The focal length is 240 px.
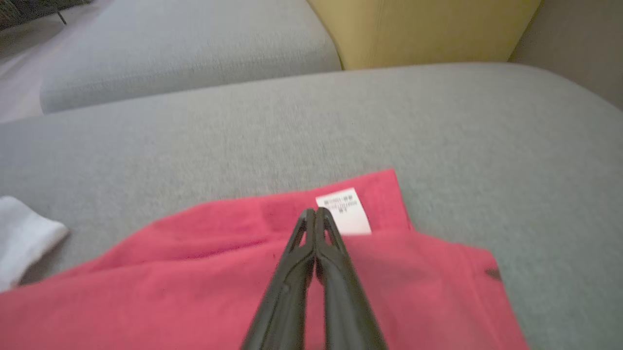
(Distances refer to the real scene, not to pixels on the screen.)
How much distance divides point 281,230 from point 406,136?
142 mm

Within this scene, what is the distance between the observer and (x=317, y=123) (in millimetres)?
219

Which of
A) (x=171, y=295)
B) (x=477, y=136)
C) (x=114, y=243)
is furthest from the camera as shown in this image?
(x=477, y=136)

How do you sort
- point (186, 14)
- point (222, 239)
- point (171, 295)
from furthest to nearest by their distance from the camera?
point (186, 14)
point (222, 239)
point (171, 295)

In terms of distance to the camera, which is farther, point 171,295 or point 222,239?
point 222,239

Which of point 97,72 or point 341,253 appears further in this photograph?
point 97,72

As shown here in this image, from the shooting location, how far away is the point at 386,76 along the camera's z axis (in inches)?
11.51

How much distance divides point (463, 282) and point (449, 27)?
1.405 feet

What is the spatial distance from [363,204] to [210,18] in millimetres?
510

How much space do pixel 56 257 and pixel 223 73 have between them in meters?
0.360

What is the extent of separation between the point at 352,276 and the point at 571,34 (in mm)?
556

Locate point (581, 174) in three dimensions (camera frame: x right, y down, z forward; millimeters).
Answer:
(216, -17, 182)

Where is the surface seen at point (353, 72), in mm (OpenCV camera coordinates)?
(53, -159, 309)

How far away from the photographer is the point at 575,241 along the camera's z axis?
14.8 cm

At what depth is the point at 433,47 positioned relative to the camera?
1.291 ft

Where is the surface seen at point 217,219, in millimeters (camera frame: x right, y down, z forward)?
(-53, 14, 135)

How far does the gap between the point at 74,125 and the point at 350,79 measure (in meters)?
0.302

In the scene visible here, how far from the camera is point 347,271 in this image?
0.070 meters

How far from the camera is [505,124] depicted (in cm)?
22.1

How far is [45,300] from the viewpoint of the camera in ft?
0.328

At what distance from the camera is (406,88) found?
26.7cm

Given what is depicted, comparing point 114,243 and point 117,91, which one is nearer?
point 114,243

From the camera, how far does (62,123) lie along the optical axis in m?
0.244
